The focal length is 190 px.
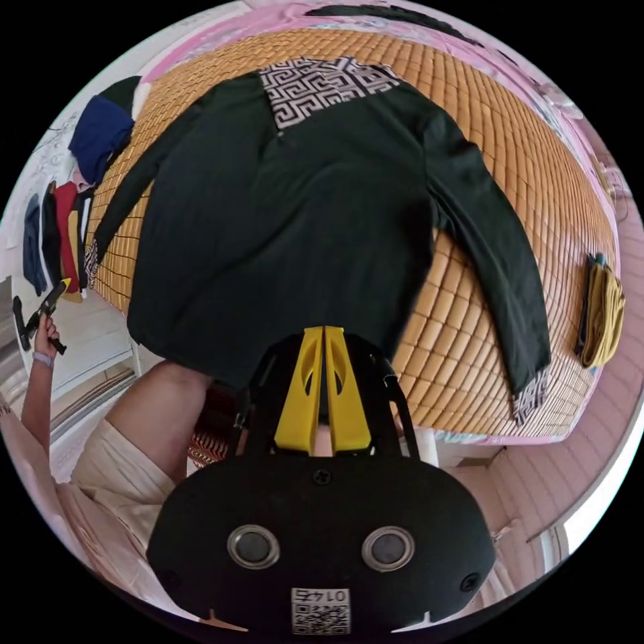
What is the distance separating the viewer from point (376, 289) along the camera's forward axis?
0.217 metres

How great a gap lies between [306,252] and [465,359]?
0.270m

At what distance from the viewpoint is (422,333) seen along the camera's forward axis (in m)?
0.230

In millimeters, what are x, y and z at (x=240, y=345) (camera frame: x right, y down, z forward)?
(-114, 23, 244)

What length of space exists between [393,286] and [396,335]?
0.061 m

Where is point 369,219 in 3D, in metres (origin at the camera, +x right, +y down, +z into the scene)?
(0.055, -0.128, 0.196)

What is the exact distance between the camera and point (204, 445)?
1.189 ft

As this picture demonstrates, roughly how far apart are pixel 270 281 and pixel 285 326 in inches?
2.31

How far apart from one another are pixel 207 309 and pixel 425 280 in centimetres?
29.4

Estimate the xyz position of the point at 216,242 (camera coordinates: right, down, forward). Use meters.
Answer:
(-0.140, -0.113, 0.209)

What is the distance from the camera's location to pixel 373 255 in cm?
20.7

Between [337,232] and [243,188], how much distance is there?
0.137 m

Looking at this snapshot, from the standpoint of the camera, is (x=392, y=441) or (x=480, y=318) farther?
(x=480, y=318)

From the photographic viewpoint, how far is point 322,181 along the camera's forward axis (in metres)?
0.186

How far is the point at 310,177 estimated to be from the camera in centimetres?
18.5

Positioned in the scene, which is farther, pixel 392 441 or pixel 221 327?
pixel 221 327

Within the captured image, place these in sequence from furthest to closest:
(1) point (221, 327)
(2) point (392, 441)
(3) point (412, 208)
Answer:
(1) point (221, 327) > (3) point (412, 208) > (2) point (392, 441)

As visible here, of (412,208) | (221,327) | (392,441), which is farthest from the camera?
(221,327)

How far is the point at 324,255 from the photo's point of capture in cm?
21.0

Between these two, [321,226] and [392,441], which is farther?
[321,226]

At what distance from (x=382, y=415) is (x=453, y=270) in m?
0.232

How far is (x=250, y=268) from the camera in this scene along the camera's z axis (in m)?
0.217

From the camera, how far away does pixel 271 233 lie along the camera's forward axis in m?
0.205
